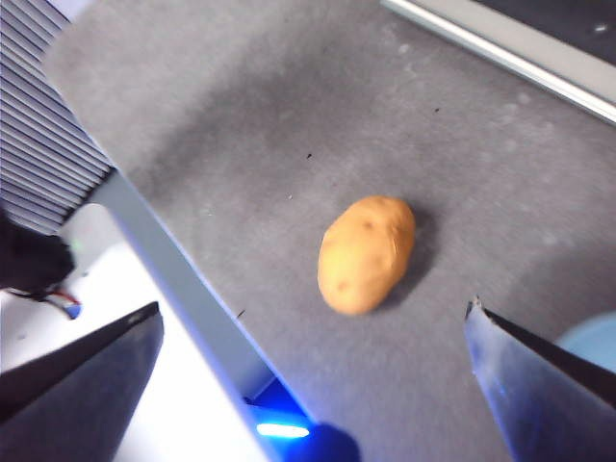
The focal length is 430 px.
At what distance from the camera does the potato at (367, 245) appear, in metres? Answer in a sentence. The camera sees the potato at (367, 245) at a depth of 0.30m.
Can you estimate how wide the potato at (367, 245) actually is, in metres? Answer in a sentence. For the potato at (367, 245), the width is 0.06m.
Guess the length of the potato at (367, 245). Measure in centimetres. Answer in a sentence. The estimated length of the potato at (367, 245) is 9cm.
